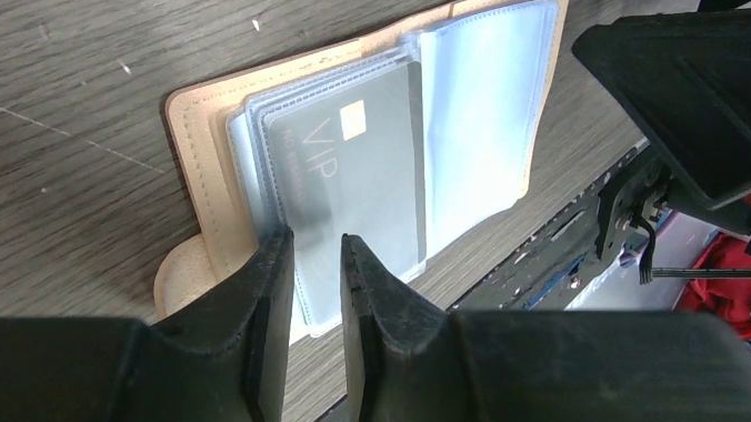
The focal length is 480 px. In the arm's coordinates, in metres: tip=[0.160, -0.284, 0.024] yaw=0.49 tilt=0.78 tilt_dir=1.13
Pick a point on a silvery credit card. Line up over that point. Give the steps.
Silvery credit card: pixel (347, 136)
Where the gripper would land: (303, 233)
Gap right in the picture ≈ 0.016 m
Gap up in the picture ≈ 0.030 m
Picture right, in the arm's axes = (cos(yaw), sin(yaw)) = (cos(0.49), sin(0.49)) = (0.882, 0.471)
Picture up, in the arm's axes = (-sin(yaw), cos(yaw)) = (-0.471, 0.882)
Move = gap right * picture right + gap up * picture up = 0.016 * (0.882, 0.471) + 0.030 * (-0.471, 0.882) = (0.000, 0.034) m
Goal = tip + move = (0.160, -0.284) + (0.000, 0.034) = (0.160, -0.250) m
Distance to move = sqrt(0.000^2 + 0.034^2) = 0.034 m
Already lined up (within 0.02 m)? 0.034 >= 0.02, so no
